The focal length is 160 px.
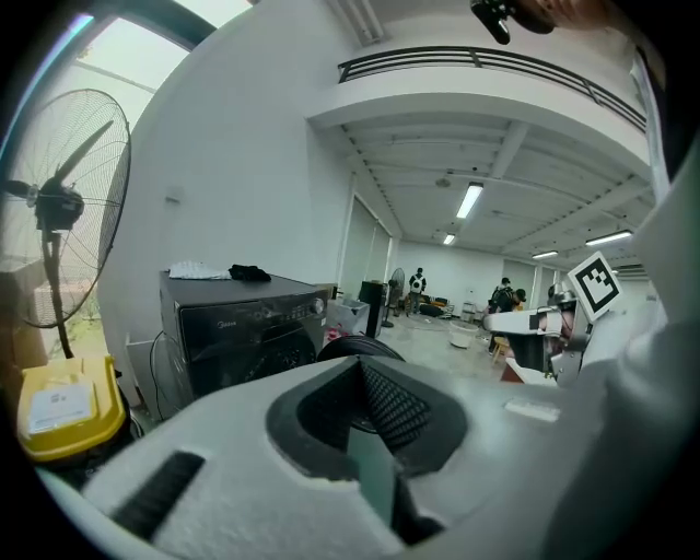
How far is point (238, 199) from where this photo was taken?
95.7 cm

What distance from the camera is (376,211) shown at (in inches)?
143.59

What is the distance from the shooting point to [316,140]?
1456mm

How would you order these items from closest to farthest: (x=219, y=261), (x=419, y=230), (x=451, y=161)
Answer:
1. (x=219, y=261)
2. (x=451, y=161)
3. (x=419, y=230)

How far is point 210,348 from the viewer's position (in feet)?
0.98

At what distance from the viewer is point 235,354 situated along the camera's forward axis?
36.2cm

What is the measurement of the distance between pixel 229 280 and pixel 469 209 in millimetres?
3211

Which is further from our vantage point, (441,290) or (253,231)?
(441,290)

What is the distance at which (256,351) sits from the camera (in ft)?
1.40

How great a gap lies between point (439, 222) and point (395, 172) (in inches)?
93.32

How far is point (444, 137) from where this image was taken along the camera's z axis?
4.626 feet

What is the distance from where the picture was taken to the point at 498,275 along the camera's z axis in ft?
16.07

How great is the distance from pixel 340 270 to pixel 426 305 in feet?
14.02

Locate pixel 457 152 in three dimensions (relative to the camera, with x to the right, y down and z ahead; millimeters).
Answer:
(1298, -1577, 1573)

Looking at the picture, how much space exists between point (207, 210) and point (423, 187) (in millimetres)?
3112

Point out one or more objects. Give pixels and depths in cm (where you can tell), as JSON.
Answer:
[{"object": "open door", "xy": [360, 348]}, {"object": "machine", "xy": [246, 327], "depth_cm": 39.1}]

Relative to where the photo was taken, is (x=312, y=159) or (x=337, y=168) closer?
(x=312, y=159)

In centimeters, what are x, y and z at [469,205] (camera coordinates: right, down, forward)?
(183.2, -115.8, 218.5)
